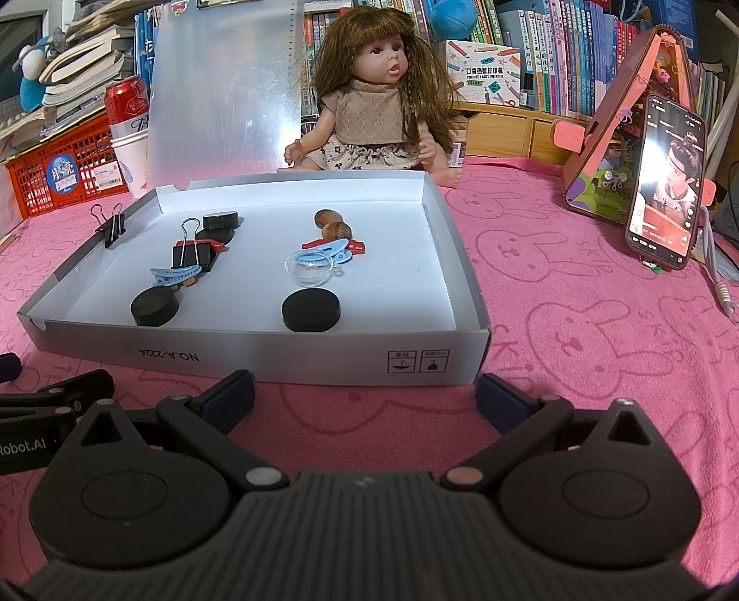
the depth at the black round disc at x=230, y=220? approx. 28.2 centimeters
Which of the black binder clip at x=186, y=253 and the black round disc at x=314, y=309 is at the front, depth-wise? the black round disc
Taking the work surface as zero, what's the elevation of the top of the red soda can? approx. 17.1 centimeters
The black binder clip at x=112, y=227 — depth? approx. 25.2 centimeters
